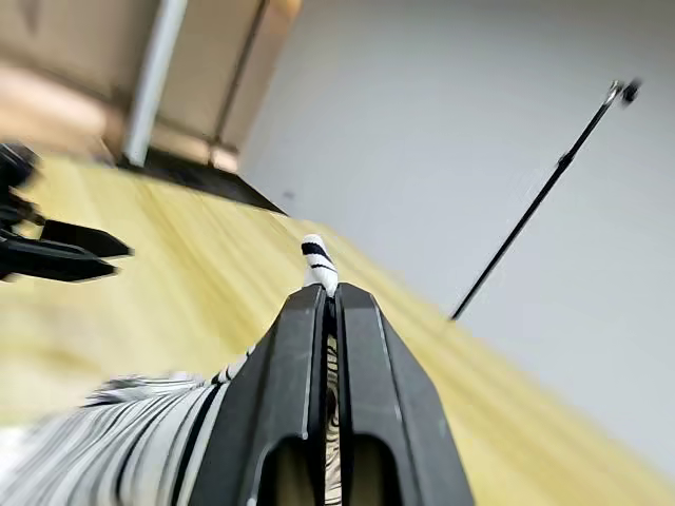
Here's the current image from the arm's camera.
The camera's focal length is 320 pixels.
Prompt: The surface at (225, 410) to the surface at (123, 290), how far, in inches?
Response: 15.8

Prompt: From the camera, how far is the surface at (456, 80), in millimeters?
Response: 2105

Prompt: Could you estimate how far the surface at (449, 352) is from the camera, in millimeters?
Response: 667

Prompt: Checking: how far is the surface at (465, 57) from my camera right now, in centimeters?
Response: 207.0

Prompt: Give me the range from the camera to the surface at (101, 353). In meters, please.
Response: 0.297

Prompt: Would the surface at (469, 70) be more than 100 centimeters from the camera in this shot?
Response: Yes.

